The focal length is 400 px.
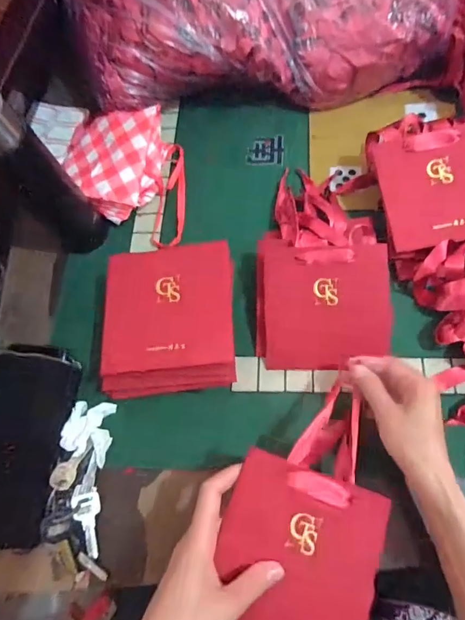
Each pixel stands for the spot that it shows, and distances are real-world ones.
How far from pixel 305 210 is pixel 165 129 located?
0.255 metres

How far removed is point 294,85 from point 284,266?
0.966 ft

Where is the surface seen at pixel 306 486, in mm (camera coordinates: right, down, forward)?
(68, 160, 366)

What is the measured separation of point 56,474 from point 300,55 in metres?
0.597

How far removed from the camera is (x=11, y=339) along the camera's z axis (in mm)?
549

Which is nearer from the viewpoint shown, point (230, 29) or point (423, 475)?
point (423, 475)

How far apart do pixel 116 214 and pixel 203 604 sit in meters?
0.445

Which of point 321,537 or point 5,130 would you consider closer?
point 321,537

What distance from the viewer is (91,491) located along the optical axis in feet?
1.462

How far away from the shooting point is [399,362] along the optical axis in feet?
1.253

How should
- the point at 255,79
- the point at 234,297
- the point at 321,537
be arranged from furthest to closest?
the point at 255,79, the point at 234,297, the point at 321,537

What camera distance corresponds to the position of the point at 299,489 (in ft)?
1.196

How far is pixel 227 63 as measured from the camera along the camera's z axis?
54.3 cm

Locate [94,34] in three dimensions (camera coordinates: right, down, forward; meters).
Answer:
(-0.180, -0.365, 0.549)

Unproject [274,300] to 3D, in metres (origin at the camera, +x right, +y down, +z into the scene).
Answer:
(0.050, -0.011, 0.461)

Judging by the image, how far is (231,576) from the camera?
1.083ft

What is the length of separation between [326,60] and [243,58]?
4.44 inches

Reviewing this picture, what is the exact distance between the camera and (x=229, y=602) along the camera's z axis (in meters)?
0.322

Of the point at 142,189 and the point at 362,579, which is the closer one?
the point at 362,579

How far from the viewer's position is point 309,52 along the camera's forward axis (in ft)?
1.760

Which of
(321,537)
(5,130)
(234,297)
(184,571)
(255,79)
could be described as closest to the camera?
(184,571)

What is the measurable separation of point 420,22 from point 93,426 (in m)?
0.632

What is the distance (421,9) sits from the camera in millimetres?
492
